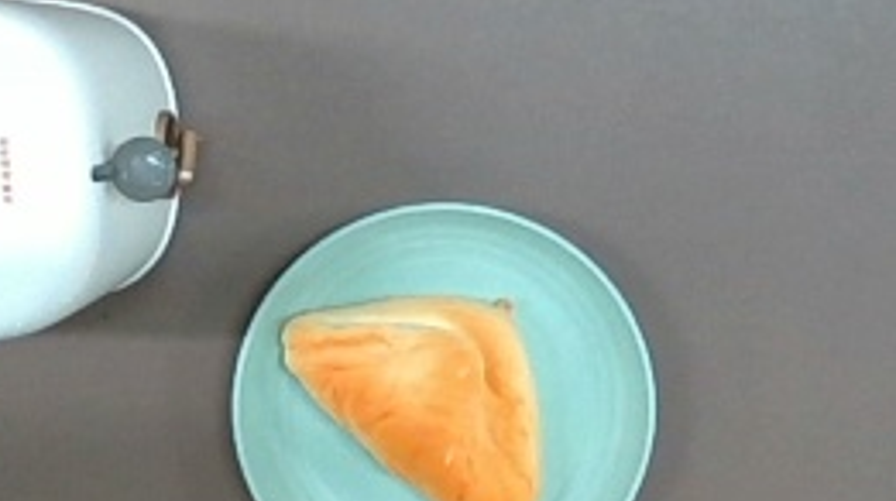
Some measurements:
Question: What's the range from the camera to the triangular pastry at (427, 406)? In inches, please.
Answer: Around 23.6in.

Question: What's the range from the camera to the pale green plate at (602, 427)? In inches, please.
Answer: Around 25.2in.

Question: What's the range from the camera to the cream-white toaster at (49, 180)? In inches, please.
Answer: Around 18.6in.

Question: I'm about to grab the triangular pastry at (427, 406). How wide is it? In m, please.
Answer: The triangular pastry at (427, 406): about 0.101m.

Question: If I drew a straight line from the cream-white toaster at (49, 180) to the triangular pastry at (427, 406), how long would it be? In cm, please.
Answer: They're about 20.6cm apart.

